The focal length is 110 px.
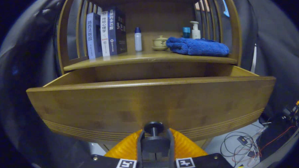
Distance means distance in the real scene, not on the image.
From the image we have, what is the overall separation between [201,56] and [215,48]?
6.4 cm

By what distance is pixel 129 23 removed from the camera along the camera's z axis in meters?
0.516

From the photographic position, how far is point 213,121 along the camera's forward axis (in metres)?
0.143

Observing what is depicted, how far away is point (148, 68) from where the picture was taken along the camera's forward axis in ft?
1.331

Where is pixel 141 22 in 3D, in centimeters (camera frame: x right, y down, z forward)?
(-4.8, -39.1, 51.5)

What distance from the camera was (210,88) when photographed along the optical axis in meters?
0.122

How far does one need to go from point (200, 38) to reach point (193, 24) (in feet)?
0.322

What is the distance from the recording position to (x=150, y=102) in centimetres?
13.0

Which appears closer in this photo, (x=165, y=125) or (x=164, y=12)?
(x=165, y=125)

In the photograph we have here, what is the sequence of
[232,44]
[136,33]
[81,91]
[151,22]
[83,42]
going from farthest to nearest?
[151,22] → [136,33] → [83,42] → [232,44] → [81,91]

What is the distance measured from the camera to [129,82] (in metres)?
0.125

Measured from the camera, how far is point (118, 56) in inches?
12.80

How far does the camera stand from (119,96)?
0.127 metres

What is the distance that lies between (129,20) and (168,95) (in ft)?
1.931

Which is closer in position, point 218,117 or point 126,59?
point 218,117

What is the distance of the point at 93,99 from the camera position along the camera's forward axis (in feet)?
0.425

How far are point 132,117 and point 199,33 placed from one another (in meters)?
0.531

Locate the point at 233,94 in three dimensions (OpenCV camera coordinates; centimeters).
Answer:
(12.1, 1.5, 12.5)

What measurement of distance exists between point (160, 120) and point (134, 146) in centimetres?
5.8

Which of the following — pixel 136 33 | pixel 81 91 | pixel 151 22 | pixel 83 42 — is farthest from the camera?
pixel 151 22

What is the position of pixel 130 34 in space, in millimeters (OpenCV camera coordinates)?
(-109, -315, 544)

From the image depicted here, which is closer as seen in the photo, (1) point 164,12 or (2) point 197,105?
(2) point 197,105

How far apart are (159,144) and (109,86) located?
97 mm
